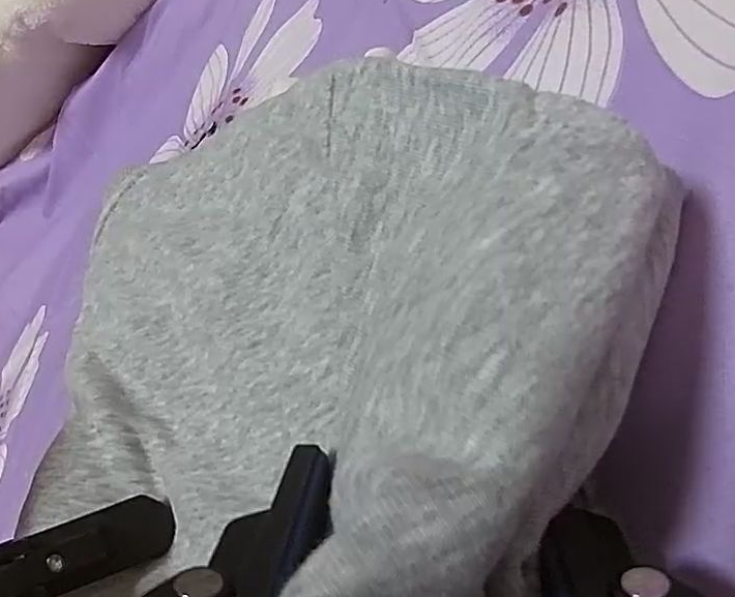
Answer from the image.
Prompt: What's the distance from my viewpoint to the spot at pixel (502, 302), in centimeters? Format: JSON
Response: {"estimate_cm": 8.8}

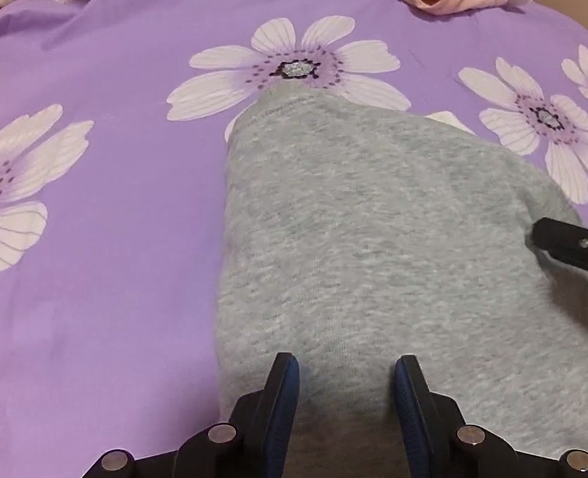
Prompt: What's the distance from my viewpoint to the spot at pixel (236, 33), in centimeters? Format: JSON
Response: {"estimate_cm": 39.7}

